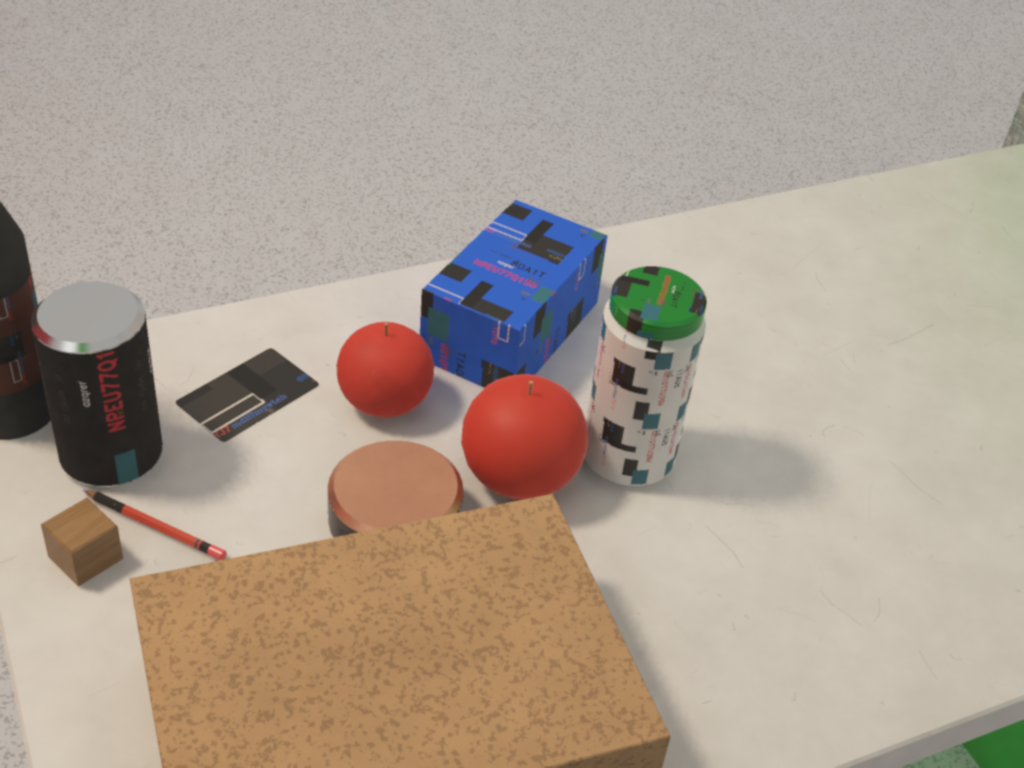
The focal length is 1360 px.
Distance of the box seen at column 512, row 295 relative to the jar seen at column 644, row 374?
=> about 5.8 in
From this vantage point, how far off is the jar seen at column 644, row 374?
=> about 32.9 in
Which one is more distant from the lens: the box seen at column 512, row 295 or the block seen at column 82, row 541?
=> the box
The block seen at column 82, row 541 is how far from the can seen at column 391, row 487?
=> about 7.3 in
